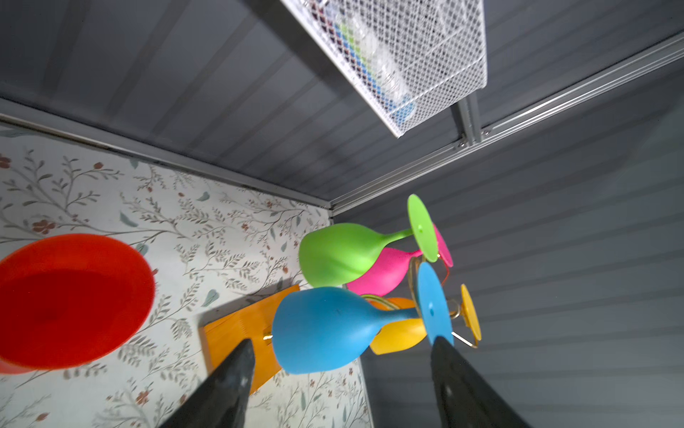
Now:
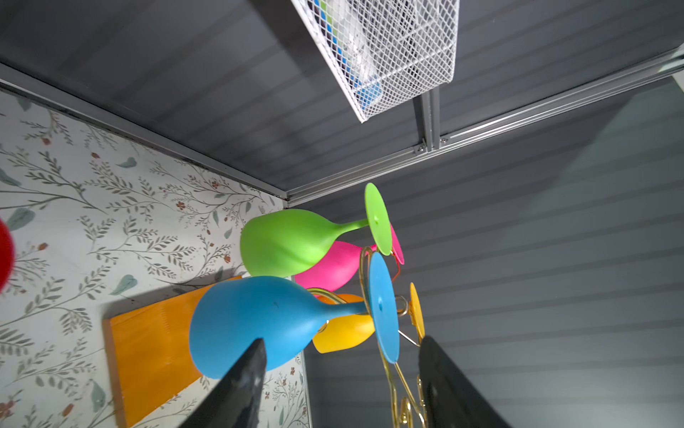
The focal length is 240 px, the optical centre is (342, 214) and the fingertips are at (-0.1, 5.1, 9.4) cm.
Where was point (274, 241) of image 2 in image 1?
[328, 255]
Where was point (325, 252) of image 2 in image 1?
[373, 261]
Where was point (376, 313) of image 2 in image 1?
[426, 318]
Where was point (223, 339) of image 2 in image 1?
[299, 343]
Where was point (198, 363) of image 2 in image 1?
[281, 363]
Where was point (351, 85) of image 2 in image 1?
[386, 110]
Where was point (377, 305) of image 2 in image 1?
[427, 310]
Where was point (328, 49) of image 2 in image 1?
[362, 84]
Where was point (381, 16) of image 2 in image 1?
[407, 35]
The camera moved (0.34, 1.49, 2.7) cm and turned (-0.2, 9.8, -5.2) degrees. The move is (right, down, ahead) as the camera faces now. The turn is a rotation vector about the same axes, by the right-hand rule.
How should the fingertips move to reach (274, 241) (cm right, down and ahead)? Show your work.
In image 1: (328, 255)
Lens distortion: small, but non-square pixels can throw off triangulation
Estimated depth ≈ 26.6 cm
Right of the camera ≈ -7.5 cm
Down from the camera ≈ 2.8 cm
Offset = (right, down, depth) − fingertips = (-7.5, 2.8, 26.6) − (-0.1, 5.1, 9.4) = (-7.4, -2.3, 17.2) cm
Between the fingers? no
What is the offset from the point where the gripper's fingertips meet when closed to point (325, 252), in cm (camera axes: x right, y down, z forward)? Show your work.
In image 1: (373, 261)
Lens distortion: small
Corrected for the turn = (373, 261) rotated by (0.2, -9.8, 5.2) degrees = (328, 261)
Parallax in y = 261 − 252 = 9 px, too small to triangulate
Estimated depth ≈ 28.7 cm
Right of the camera ≈ -2.1 cm
Down from the camera ≈ 4.3 cm
Offset = (right, down, depth) − fingertips = (-2.1, 4.3, 28.7) − (-0.1, 5.1, 9.4) = (-2.0, -0.8, 19.3) cm
Between the fingers? no
